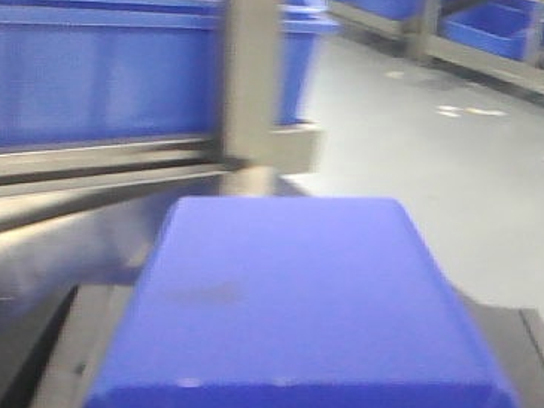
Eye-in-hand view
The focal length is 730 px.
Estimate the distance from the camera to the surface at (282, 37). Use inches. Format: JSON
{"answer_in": 33.6}

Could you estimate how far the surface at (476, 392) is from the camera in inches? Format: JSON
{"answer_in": 2.8}

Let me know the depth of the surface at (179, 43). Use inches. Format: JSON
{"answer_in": 33.7}

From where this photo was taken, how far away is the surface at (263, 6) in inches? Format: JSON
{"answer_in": 31.3}

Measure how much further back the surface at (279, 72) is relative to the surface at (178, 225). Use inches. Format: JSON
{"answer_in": 29.9}

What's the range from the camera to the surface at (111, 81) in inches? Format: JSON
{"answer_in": 32.5}

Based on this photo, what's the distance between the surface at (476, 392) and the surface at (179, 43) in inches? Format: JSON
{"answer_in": 32.3}

